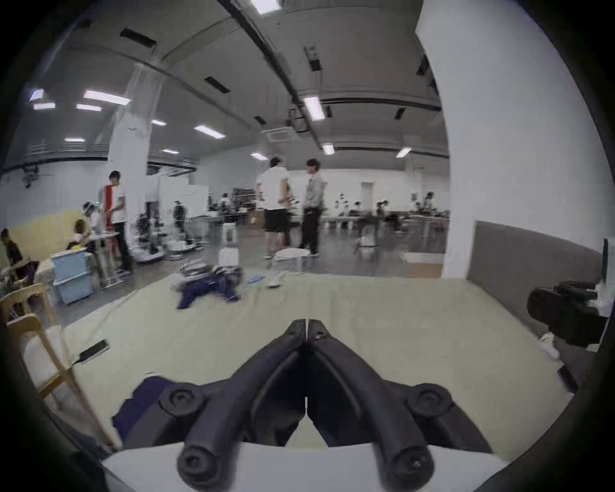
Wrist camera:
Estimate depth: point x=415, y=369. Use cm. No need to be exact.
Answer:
Approximately 36 centimetres
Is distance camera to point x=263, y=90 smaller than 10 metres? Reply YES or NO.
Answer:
YES
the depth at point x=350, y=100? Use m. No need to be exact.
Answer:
Approximately 3.64 metres
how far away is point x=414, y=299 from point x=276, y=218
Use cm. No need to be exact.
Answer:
Approximately 249 centimetres
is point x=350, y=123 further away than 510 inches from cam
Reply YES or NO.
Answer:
NO
